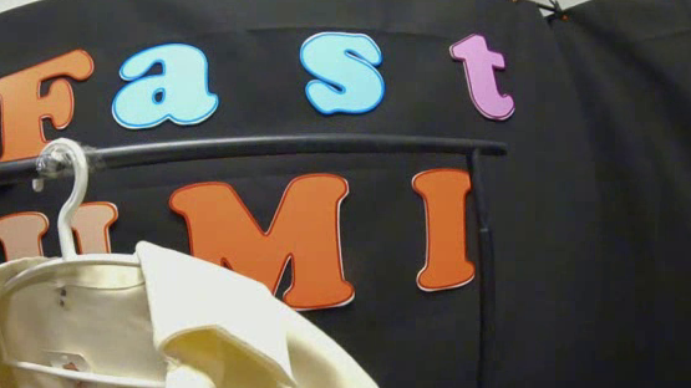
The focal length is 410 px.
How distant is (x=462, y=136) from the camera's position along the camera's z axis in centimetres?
100.2

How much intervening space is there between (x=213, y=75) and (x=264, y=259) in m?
0.501

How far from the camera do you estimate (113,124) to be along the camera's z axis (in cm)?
77.1

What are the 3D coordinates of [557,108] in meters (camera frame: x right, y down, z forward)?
(0.701, -0.340, 1.135)

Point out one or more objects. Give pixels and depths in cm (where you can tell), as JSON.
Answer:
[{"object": "white hanger", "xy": [65, 215]}, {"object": "black rail", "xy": [269, 144], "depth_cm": 31.2}]

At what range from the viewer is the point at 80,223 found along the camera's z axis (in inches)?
27.70

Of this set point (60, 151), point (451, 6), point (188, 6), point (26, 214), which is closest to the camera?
point (60, 151)

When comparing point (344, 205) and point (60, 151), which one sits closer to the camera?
point (60, 151)

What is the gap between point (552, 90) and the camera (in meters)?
1.146

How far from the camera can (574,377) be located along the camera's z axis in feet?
3.360

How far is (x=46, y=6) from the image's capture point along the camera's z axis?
2.430 feet

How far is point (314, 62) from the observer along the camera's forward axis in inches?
36.36

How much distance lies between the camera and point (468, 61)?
105.5 cm

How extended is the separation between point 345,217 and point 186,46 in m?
0.604

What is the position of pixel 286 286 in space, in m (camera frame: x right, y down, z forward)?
(-0.122, 0.224, 0.813)

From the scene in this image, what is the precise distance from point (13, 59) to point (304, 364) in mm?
1089

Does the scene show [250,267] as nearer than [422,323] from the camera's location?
Yes

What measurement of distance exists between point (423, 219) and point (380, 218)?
114 millimetres
